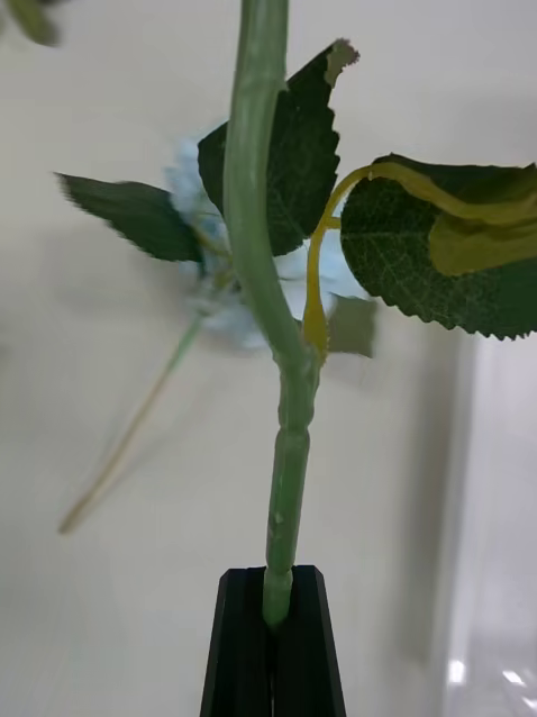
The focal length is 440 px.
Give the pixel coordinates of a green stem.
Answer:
(270, 292)

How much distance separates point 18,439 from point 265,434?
0.19 metres

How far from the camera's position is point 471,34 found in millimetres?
326

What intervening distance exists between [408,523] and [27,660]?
0.983 feet

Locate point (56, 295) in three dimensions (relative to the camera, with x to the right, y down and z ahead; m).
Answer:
(-0.162, -0.049, 0.334)

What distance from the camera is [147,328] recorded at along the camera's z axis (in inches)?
12.96

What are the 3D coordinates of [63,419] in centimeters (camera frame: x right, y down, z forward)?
(-15.4, 4.6, 32.9)

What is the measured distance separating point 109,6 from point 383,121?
9.17 inches

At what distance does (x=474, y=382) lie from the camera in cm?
31.5

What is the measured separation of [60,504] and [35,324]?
0.14 meters

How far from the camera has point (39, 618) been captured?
0.32 meters

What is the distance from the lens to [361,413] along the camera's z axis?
1.045 ft

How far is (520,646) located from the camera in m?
0.30

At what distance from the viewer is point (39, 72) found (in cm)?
34.2

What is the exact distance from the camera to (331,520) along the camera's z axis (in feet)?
1.04
